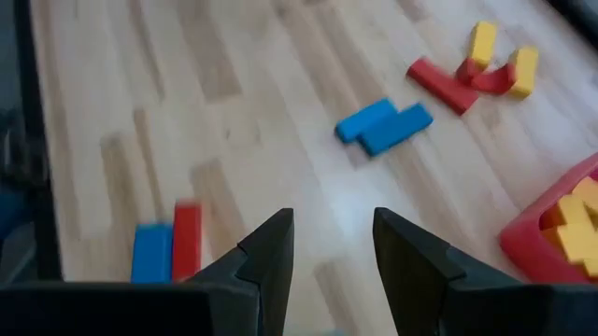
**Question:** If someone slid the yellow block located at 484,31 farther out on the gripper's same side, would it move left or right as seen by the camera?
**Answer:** Right

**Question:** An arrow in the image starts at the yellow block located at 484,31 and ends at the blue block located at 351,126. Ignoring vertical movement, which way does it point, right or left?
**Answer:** Left

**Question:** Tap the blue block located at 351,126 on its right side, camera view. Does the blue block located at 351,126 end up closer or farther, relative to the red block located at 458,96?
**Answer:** Farther

